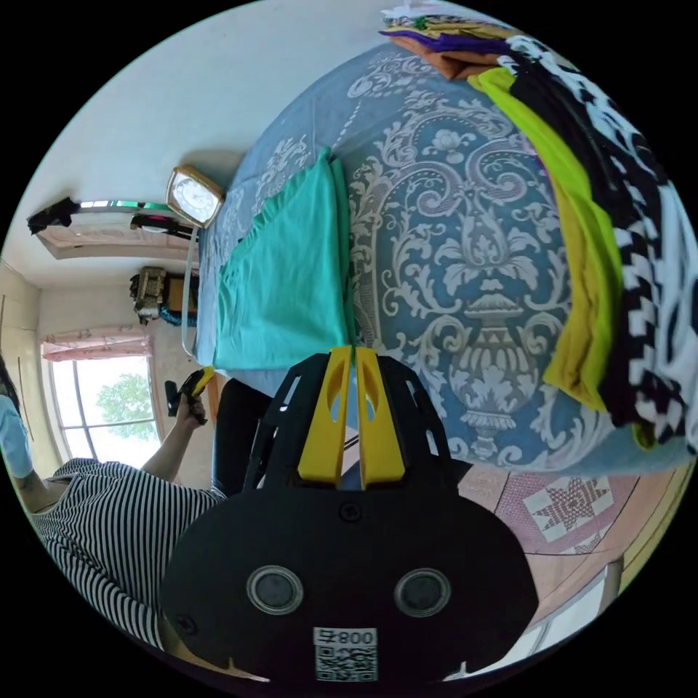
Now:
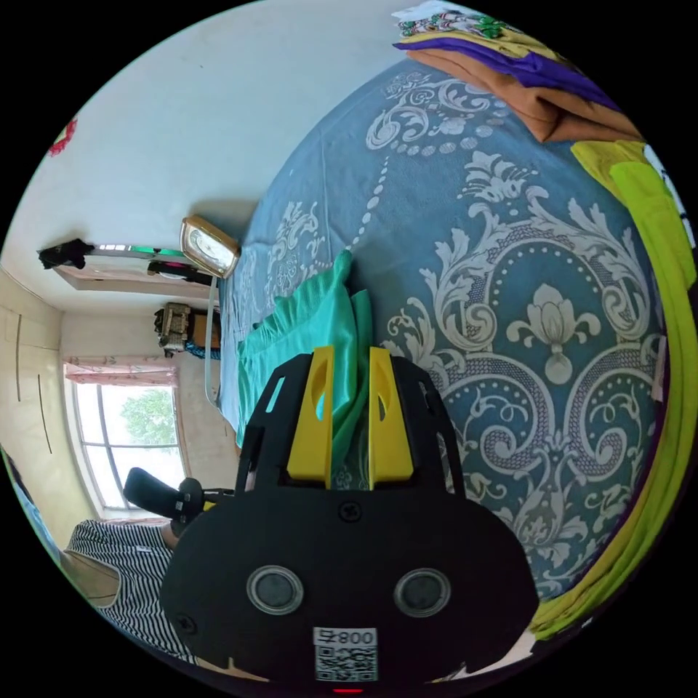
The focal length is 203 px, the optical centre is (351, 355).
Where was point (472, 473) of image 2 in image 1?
[419, 225]
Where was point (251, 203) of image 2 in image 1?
[238, 154]
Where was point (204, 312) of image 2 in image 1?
[181, 275]
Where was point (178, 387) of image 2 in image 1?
[153, 356]
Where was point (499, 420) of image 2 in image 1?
[427, 188]
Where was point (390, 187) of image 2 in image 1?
[361, 114]
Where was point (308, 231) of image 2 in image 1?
[297, 153]
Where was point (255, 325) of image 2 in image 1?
[240, 240]
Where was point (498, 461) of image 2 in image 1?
[434, 209]
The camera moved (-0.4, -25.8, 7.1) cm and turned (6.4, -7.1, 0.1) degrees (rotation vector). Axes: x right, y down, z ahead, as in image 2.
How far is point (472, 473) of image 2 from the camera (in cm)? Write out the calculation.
Match in image 1: (419, 225)
Lens distortion: too large to triangulate
Estimated depth ≈ 15.9 cm
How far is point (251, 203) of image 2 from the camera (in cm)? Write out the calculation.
Match in image 1: (238, 154)
Lens distortion: too large to triangulate
Estimated depth ≈ 86.1 cm
